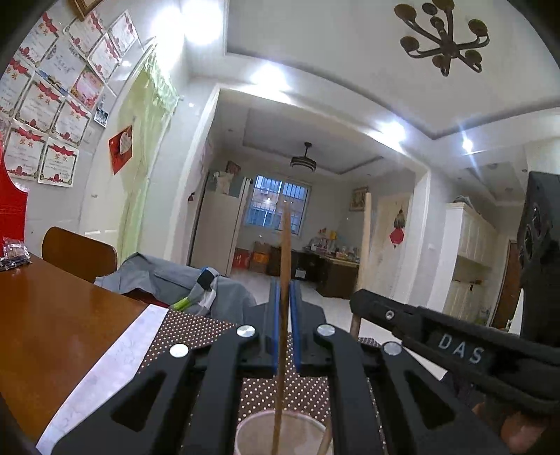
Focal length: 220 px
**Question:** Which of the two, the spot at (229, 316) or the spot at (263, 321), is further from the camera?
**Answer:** the spot at (229, 316)

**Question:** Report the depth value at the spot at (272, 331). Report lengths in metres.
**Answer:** 0.08 m

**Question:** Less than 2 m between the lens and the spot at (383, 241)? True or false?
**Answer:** false

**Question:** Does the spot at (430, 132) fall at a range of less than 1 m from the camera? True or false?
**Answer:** false

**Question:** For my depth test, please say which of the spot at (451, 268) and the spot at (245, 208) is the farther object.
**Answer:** the spot at (245, 208)

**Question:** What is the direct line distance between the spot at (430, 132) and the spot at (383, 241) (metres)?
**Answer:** 2.21 m

